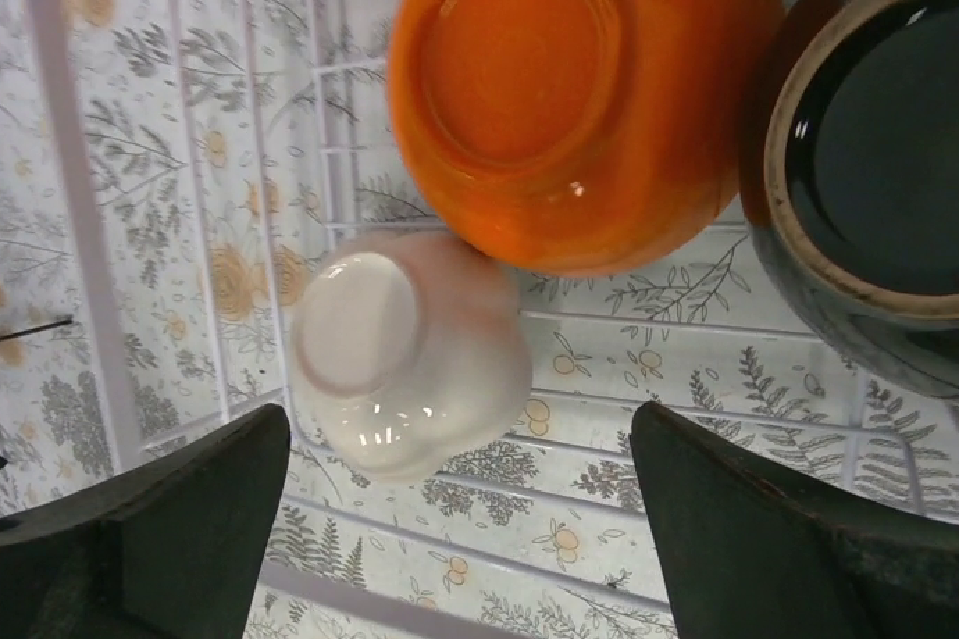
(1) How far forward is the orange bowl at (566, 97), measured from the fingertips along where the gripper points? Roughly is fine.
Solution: 2 in.
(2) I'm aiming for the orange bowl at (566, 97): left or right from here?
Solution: Right.
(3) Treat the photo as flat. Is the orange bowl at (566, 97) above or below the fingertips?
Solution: Above.
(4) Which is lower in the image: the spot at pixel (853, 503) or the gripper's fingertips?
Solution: The spot at pixel (853, 503).
